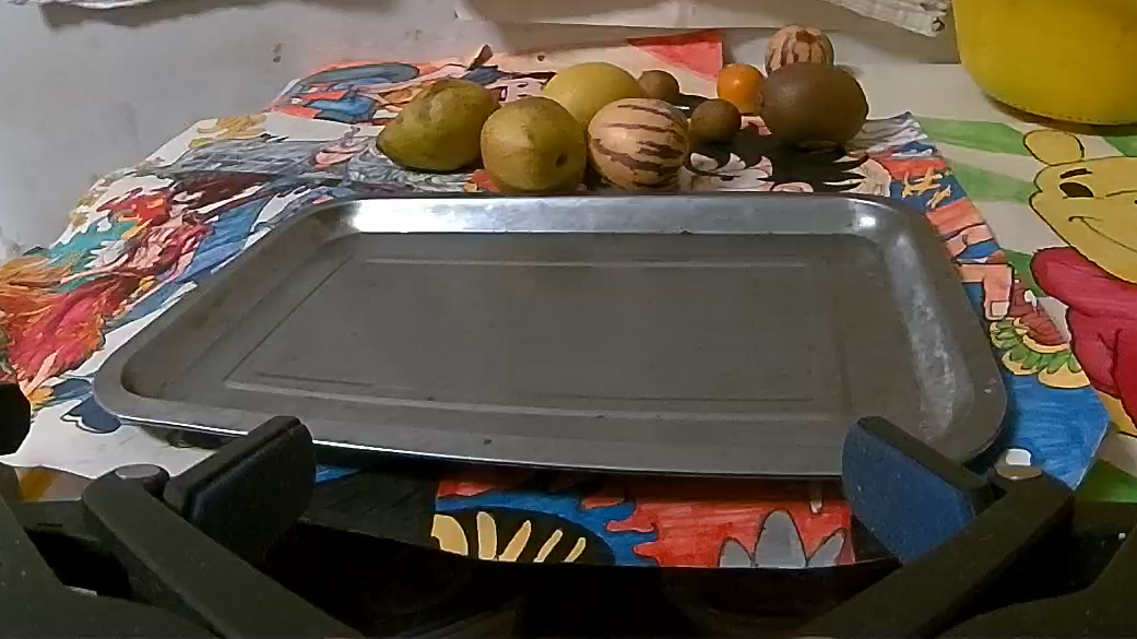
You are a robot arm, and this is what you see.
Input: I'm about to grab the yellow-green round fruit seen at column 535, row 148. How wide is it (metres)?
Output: 0.052 metres
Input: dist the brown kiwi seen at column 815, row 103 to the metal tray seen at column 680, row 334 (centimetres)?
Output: 20.8 centimetres
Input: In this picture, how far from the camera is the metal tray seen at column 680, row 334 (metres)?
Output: 0.293 metres
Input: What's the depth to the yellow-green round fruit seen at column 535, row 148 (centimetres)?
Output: 39.3 centimetres
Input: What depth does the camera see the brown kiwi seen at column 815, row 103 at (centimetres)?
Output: 44.2 centimetres
